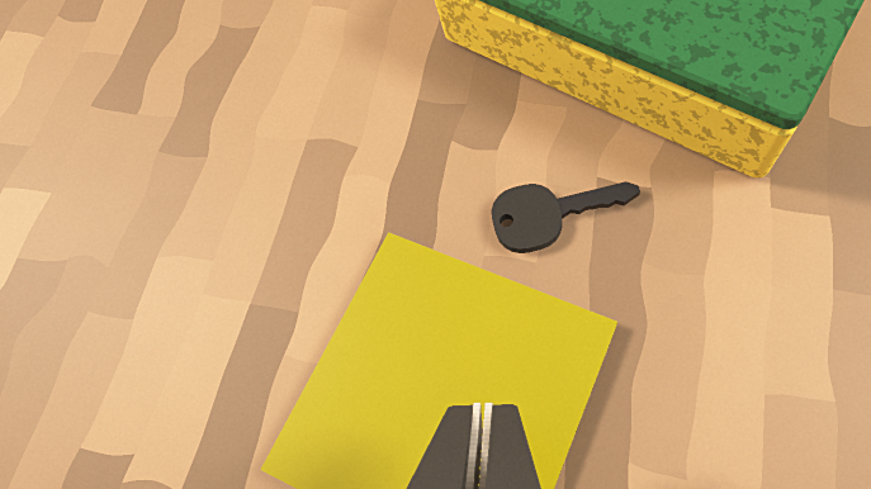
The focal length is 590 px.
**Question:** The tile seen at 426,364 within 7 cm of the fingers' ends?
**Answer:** Yes

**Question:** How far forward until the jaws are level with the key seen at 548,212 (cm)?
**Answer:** 6.6 cm

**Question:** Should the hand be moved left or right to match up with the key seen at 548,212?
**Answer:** Right

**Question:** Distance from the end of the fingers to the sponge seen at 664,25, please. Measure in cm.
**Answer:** 10.5 cm

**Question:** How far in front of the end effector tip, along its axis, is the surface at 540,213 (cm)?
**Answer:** 6.6 cm

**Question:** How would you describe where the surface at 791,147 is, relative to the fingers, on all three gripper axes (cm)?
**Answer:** 8.5 cm to the right, 2.5 cm up and 7.9 cm forward

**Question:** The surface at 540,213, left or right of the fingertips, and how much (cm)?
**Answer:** 1.2 cm to the right

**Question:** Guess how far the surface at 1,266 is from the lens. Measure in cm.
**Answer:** 17.8 cm

